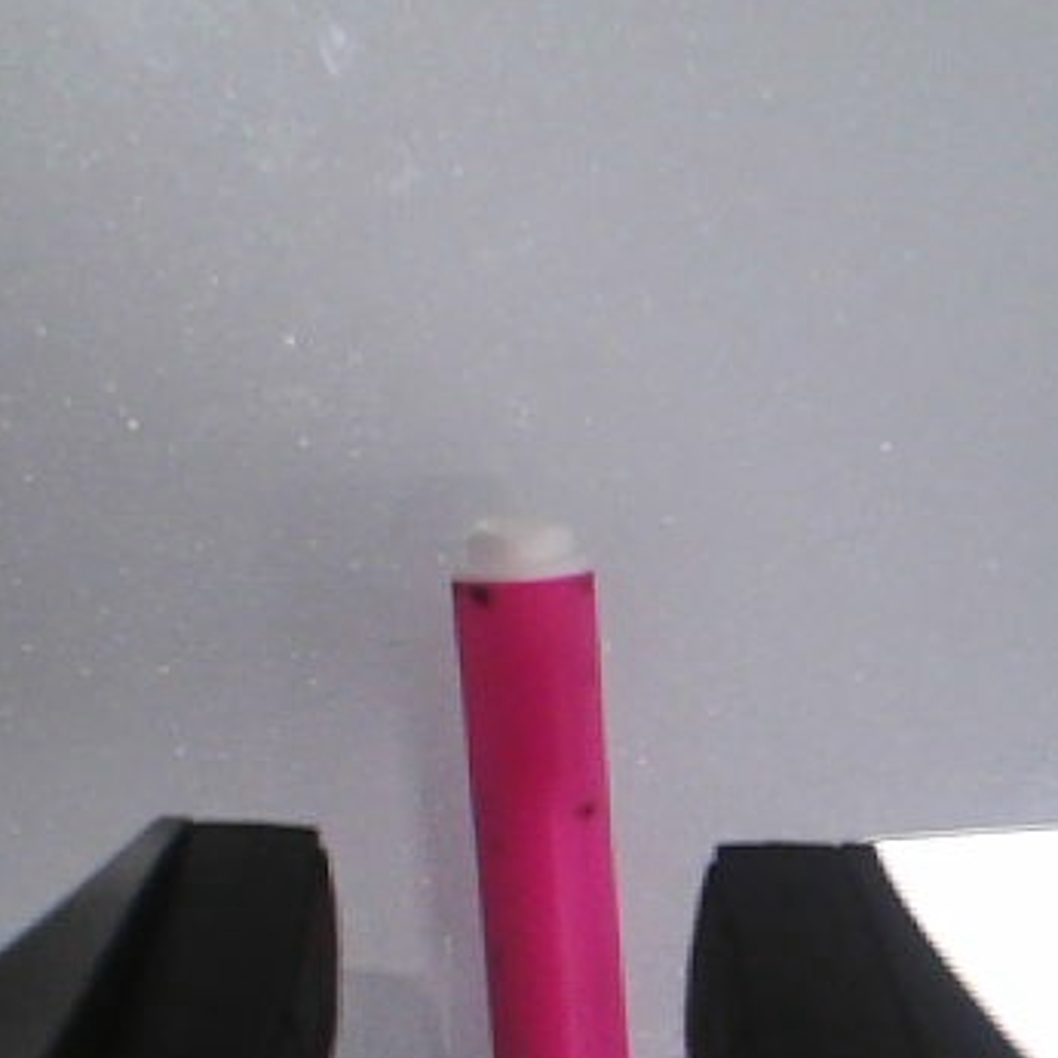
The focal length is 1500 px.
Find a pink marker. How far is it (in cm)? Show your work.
Pixel: (525, 599)
Edges: (487, 935), (618, 925)
Span in pixels = √((618 − 487)² + (935 − 925)²) = 131 px
True span ≈ 1.5 cm
Depth = focal length × true span ÷ span in pixels = 1500 × 1.5 ÷ 131 = 17.2 cm
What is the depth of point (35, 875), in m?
0.17
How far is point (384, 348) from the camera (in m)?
0.17
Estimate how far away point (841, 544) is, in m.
0.18
